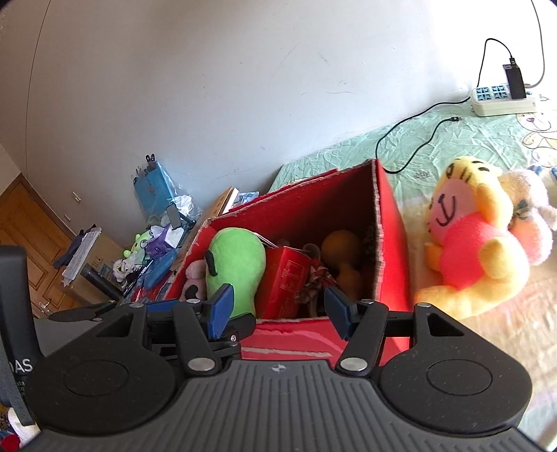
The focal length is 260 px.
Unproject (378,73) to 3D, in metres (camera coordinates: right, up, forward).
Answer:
(0.231, 0.358, 0.502)

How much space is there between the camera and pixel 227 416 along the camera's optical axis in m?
0.040

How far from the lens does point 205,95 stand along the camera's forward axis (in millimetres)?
668

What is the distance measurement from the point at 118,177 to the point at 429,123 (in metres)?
1.260

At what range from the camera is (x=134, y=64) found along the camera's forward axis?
0.620 metres

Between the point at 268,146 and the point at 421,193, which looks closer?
the point at 421,193

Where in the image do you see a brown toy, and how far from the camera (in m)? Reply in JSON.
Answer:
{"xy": [341, 254], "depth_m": 0.324}

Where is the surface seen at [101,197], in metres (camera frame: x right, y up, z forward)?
(-1.036, 0.164, 1.246)

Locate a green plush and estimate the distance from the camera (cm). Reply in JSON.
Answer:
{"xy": [237, 261], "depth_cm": 30.1}

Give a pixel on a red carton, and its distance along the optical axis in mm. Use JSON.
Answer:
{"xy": [285, 278], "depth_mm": 313}

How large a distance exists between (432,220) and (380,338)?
0.243m

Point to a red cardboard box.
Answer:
[390,223]

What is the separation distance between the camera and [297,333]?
198mm

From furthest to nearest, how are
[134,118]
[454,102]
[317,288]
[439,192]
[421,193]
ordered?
[134,118], [454,102], [421,193], [317,288], [439,192]

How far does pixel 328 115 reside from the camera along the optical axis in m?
0.624

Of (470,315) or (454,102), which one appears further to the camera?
(454,102)

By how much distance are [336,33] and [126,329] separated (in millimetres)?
638

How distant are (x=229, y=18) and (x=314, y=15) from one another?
0.210m

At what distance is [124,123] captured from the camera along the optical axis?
0.814 meters

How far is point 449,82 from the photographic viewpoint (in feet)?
1.471

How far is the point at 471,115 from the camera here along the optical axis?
0.406 meters

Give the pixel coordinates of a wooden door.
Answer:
(28, 236)
